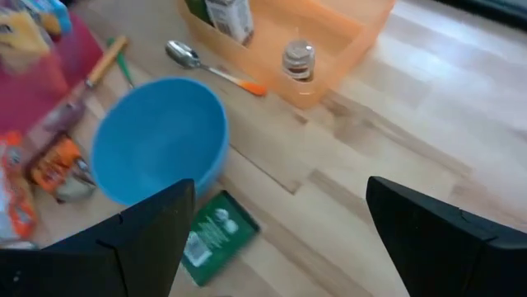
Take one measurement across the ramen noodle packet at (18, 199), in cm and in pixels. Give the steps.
True span ≈ 12.9 cm
Endpoints: (18, 134), (18, 239)
Apparent span = 239 − 134 = 105 px
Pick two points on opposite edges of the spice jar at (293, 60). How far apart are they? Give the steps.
True span ≈ 3.7 cm
Endpoints: (282, 60), (314, 60)
Apparent span = 314 − 282 = 32 px
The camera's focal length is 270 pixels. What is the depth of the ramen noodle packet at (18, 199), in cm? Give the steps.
Distance from the camera = focal length × true span ÷ apparent span = 270 × 12.9 ÷ 105 = 33.2 cm
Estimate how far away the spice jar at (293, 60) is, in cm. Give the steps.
Distance from the camera = focal length × true span ÷ apparent span = 270 × 3.7 ÷ 32 = 31.2 cm
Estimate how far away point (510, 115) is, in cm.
30.8
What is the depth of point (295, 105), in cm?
34.7
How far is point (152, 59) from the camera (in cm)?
42.2
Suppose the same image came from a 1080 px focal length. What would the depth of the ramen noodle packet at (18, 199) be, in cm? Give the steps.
Distance from the camera = focal length × true span ÷ apparent span = 1080 × 12.9 ÷ 105 = 132.7 cm
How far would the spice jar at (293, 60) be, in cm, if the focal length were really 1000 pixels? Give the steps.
Distance from the camera = focal length × true span ÷ apparent span = 1000 × 3.7 ÷ 32 = 115.6 cm
